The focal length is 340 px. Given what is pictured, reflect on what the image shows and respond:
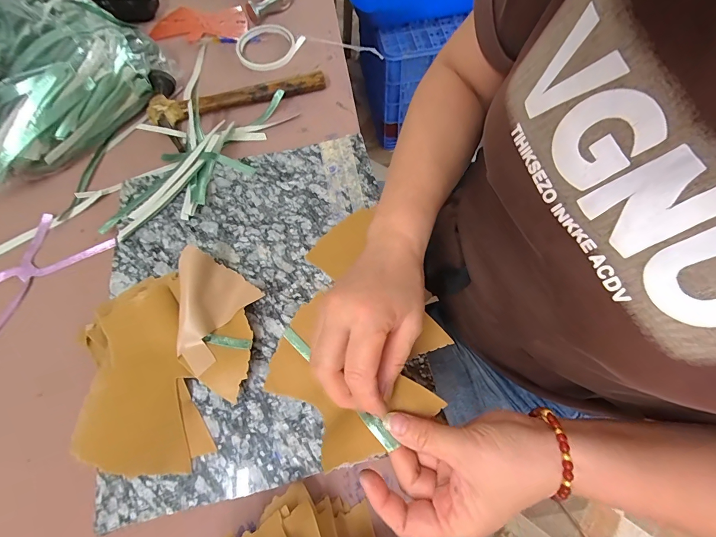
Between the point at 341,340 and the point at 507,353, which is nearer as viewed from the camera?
the point at 341,340

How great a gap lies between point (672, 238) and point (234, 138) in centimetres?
45.6

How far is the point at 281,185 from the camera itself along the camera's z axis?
401 millimetres

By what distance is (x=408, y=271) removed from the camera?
245 mm

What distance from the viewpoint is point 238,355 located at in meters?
0.304

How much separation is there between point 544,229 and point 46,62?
533 millimetres

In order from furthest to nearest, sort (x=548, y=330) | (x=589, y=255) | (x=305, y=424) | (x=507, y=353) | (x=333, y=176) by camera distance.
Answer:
(x=333, y=176), (x=507, y=353), (x=305, y=424), (x=548, y=330), (x=589, y=255)

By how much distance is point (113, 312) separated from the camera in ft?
1.069

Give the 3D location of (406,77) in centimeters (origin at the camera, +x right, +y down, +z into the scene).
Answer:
(15.1, -60.1, 106.5)

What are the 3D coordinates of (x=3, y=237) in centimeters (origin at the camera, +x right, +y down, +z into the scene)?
(-41.8, -3.7, 40.0)

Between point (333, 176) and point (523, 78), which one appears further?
point (333, 176)

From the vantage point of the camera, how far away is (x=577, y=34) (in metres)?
0.184

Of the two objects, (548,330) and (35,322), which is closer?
(548,330)

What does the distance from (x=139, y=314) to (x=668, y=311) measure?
1.298ft

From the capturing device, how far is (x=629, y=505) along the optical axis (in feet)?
0.711

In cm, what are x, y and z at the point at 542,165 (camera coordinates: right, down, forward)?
(11.7, -6.5, 21.5)

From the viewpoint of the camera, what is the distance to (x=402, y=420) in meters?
0.238

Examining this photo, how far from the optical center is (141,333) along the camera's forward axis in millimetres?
318

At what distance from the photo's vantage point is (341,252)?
0.360 m

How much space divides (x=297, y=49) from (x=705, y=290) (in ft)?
1.825

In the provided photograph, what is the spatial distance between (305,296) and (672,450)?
0.300 meters

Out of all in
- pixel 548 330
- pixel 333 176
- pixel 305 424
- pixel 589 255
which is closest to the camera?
pixel 589 255

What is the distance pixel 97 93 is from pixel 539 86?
19.29 inches
